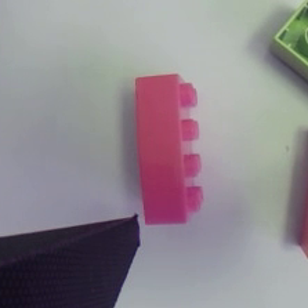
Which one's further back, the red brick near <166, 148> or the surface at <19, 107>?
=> surface at <19, 107>
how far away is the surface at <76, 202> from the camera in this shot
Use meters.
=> 0.176
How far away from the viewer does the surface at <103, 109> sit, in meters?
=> 0.169
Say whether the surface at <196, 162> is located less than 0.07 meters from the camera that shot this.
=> no
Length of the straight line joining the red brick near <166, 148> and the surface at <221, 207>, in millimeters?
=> 49
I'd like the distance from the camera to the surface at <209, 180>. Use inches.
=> 6.2
